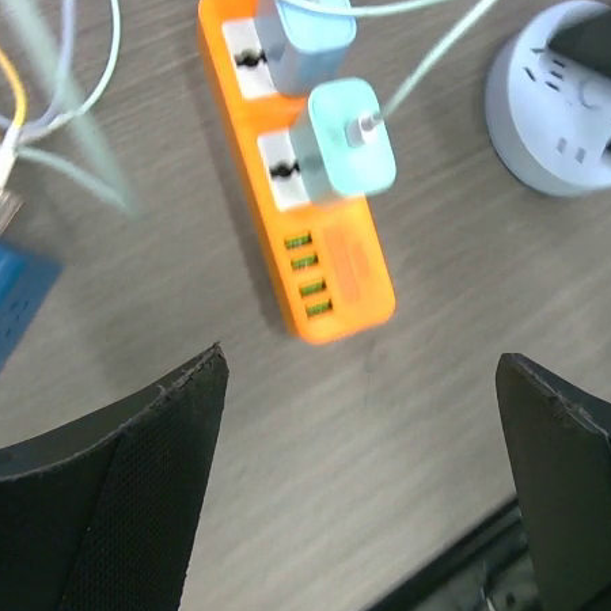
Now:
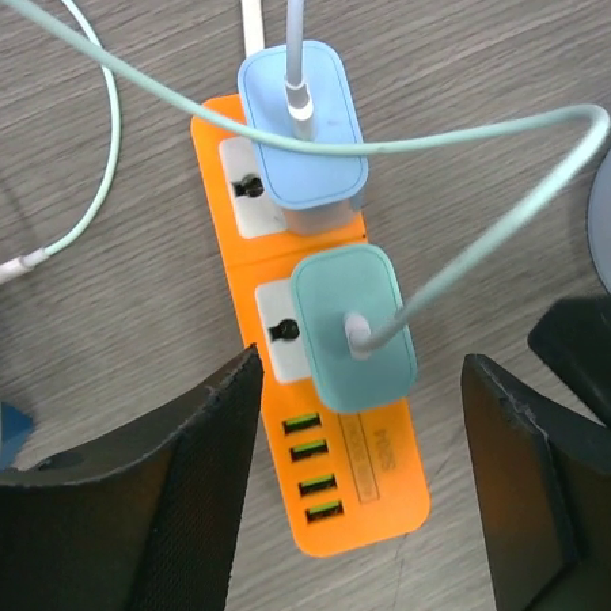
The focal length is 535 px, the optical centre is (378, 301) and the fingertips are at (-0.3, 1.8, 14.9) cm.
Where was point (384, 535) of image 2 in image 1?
[363, 325]
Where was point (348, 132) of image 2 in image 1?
[339, 1]
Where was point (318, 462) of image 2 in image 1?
[312, 270]
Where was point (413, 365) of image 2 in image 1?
[393, 162]
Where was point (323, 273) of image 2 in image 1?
[333, 93]
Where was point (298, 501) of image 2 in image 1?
[299, 300]
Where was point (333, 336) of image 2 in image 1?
[341, 136]
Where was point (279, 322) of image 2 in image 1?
[277, 165]
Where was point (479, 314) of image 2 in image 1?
[415, 174]
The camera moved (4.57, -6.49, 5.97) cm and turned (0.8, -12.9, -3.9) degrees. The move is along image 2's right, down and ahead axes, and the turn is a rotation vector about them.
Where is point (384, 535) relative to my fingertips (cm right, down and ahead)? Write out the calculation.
In image 1: (363, 325)
Lens distortion: small
Without the rotation = (363, 325) rotated by (-0.8, 12.9, 3.9) degrees = (483, 336)
Disparity in y = 336 - 535 = -199 px
Pixels from centre = 336 - 301 = 35 px
Depth = (focal length · move down - pixels from centre · move ahead) / disparity = (535 · (-6.49) - 35 · 5.97) / (-199) = (-3472.15 - 208.95) / (-199) = -3681.1 / (-199) = 18.5 cm
Right of the camera = (x - centre x) · depth / focal length = (384 - 378) · 18.5 / 535 = 0.2 cm
Down from the camera = (y - centre y) · depth / focal length = (535 - 301) · 18.5 / 535 = 8.1 cm
Offset = (right, down, depth) - fingertips = (0.2, 8.1, 18.5) - (-0.3, 1.8, 14.9) = (0.5, 6.3, 3.6) cm
Would closing now pinch that exact spot? no
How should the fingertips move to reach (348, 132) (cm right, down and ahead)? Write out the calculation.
In image 1: (339, 1)
Lens distortion: small
Without the rotation = (339, 1) rotated by (-0.8, 12.9, 3.9) degrees = (480, 9)
Disparity in x = 480 - 348 = 132 px
Pixels from centre = 480 - 378 = 102 px
Depth = (focal length · move right - pixels from centre · move ahead) / disparity = (535 · 4.57 - 102 · 5.97) / 132 = (2444.95 - 608.94) / 132 = 1836.01 / 132 = 13.9 cm
Right of the camera = (x - centre x) · depth / focal length = (348 - 378) · 13.9 / 535 = -0.8 cm
Down from the camera = (y - centre y) · depth / focal length = (132 - 301) · 13.9 / 535 = -4.4 cm
Offset = (right, down, depth) - fingertips = (-0.8, -4.4, 13.9) - (-0.3, 1.8, 14.9) = (-0.5, -6.2, -1.0) cm
Would closing now pinch that exact spot? no
